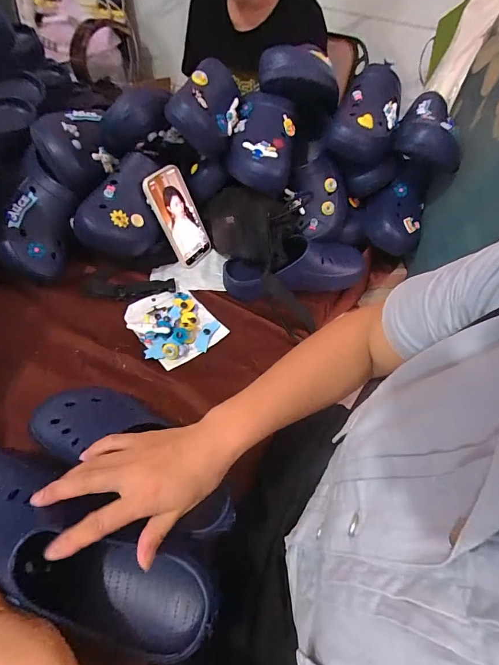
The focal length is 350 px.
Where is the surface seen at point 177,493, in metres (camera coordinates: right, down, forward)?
(-0.065, 0.146, 0.320)

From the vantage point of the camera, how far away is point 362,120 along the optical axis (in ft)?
1.95

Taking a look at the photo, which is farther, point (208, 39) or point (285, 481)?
point (208, 39)

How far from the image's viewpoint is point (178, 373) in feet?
1.72

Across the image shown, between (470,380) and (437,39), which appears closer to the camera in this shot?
(470,380)

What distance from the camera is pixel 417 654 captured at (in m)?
0.16

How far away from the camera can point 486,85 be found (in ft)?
1.93

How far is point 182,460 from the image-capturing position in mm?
329

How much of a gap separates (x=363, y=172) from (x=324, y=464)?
523mm

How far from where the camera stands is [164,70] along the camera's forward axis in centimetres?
188.1

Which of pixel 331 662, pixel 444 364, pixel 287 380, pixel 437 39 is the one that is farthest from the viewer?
pixel 437 39

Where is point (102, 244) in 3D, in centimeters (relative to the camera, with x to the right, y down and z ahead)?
(-23.7, -14.2, 57.4)

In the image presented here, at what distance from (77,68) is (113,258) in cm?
141.3

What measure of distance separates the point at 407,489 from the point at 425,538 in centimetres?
3.1

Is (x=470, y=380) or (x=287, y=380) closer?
(x=470, y=380)

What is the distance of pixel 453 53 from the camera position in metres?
0.86

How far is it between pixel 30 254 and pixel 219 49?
94.3cm

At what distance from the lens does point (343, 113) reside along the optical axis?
607 mm

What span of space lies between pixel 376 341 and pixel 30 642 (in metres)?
0.41

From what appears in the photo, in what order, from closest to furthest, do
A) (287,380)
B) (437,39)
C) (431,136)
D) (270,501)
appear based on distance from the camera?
(287,380) < (270,501) < (431,136) < (437,39)

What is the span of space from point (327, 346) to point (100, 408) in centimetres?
28.4

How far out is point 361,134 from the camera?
60.9cm

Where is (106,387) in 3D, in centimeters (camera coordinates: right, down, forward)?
(-19.9, 7.7, 49.5)
